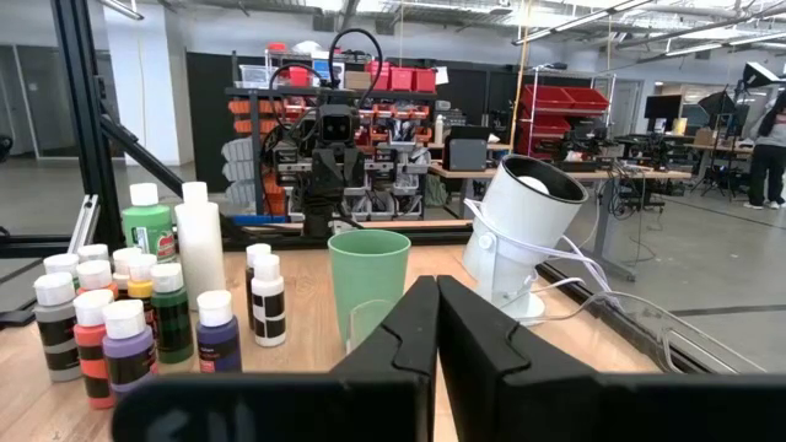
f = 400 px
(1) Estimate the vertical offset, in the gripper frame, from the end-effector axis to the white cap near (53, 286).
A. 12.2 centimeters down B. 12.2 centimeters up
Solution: A
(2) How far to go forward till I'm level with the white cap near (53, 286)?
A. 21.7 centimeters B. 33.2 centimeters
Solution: A
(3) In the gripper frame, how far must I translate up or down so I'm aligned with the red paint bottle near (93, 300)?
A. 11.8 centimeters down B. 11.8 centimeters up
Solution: A
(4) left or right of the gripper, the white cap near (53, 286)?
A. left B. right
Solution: A
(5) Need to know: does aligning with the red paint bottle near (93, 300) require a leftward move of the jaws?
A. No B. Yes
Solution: B
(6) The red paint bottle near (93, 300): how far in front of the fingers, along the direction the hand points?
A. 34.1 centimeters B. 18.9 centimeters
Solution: B
